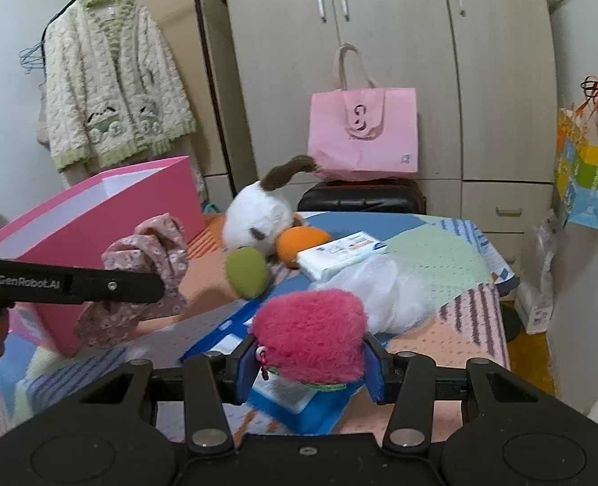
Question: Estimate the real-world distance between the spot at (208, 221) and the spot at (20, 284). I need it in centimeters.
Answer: It's about 39.7 cm.

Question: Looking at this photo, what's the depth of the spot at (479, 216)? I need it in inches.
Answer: 39.9 in.

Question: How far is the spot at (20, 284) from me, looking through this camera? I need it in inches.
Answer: Estimated at 4.3 in.

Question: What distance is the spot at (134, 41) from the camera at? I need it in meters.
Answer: 0.945 m or so.

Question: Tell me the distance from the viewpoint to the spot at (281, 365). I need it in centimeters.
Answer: Roughly 12.4 cm from the viewpoint.

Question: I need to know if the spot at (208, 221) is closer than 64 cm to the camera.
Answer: yes

